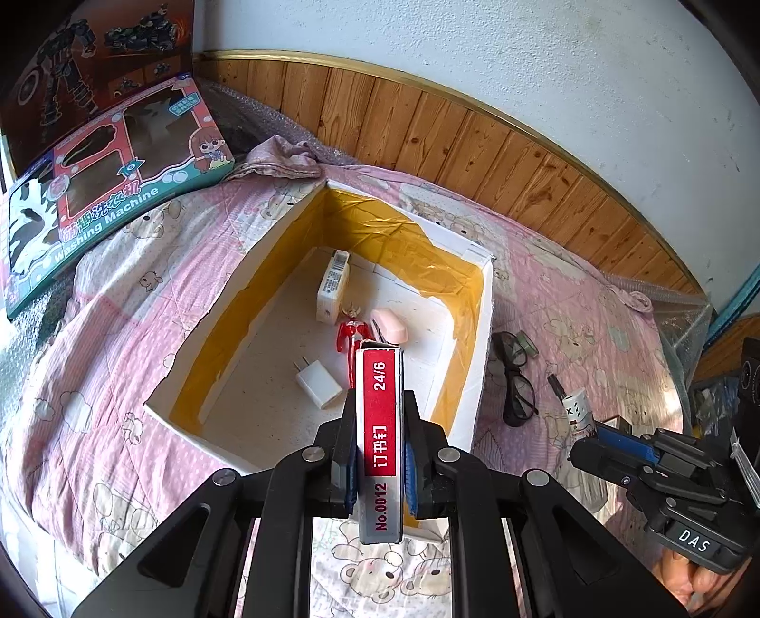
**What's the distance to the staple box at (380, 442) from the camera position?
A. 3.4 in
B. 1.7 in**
A

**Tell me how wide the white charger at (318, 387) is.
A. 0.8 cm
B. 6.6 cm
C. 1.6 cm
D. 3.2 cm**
D

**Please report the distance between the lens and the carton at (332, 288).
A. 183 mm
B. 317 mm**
B

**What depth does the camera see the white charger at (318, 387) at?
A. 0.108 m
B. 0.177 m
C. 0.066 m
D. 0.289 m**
D

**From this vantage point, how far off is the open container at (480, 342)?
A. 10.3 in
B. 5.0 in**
A

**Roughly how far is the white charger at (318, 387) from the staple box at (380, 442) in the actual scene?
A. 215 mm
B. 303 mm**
A

